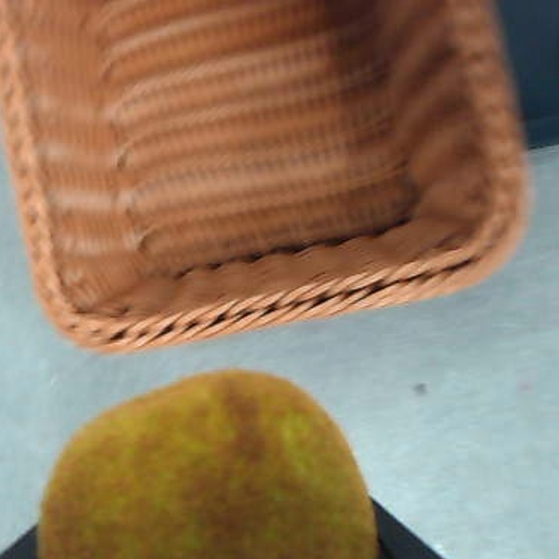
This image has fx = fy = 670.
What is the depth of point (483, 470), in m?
0.306
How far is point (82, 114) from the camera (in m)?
0.314
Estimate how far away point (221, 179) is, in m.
0.322
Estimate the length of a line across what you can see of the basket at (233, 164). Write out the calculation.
Real size ≈ 19.9 cm
Opposite edges: (13, 181), (515, 107)
Size in the image = √((515 - 13)² + (181 - 107)²) = 507 px
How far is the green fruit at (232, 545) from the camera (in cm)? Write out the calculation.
Real size ≈ 4.6 cm
Opposite edges: (41, 554), (376, 539)
Size in the image = √((376 - 41)² + (554 - 539)²) = 335 px
Depth = focal length × real size / size in the image = 670 × 4.6 / 335 = 9.2 cm
